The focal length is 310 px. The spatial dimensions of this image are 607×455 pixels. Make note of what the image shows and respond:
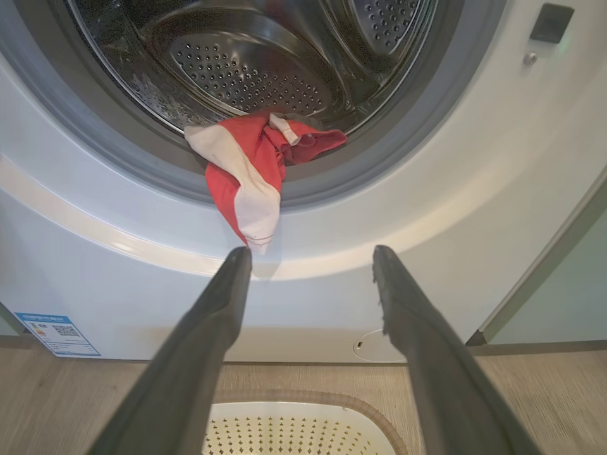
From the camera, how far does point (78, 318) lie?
401 mm

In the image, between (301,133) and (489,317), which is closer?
(301,133)

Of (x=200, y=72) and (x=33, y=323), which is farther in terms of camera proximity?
(x=200, y=72)

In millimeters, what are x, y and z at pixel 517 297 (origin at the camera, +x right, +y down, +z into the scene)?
(278, 91, 388)

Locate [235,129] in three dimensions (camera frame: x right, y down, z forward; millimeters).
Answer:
(-61, -88, 280)

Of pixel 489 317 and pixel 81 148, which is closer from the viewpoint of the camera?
pixel 81 148

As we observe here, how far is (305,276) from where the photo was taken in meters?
0.340

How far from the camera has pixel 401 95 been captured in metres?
0.239

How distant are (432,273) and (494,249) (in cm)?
6.6

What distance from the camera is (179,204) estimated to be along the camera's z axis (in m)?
0.295

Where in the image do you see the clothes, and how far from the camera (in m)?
[247,170], 0.262 m

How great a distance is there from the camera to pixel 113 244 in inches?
12.29

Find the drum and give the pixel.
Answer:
[247, 70]

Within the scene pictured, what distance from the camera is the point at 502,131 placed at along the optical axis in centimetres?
23.6

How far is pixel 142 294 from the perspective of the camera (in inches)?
14.26

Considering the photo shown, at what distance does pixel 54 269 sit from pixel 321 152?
0.995 ft

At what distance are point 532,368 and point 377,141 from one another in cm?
54.4

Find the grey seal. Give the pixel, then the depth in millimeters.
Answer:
(109, 151), 257 millimeters

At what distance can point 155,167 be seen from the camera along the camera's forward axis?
0.885ft

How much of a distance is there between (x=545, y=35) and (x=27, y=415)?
74.4cm
